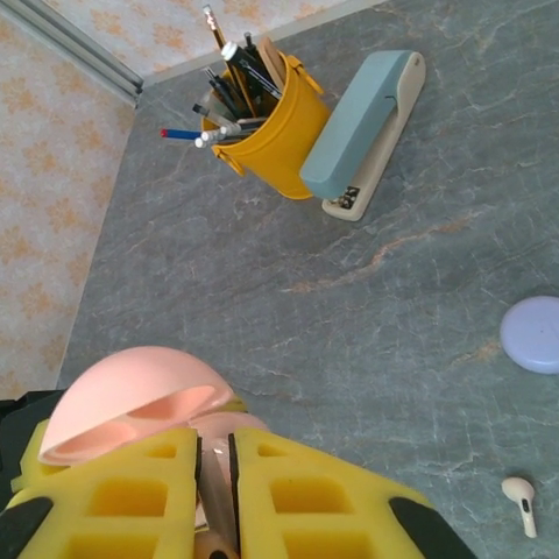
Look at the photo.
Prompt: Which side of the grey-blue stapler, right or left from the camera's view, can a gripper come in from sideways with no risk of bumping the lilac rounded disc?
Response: Left.

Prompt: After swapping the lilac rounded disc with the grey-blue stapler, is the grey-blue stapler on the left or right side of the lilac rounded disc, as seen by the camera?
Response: Right.

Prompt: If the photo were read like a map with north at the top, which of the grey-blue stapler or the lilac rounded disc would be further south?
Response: The lilac rounded disc.

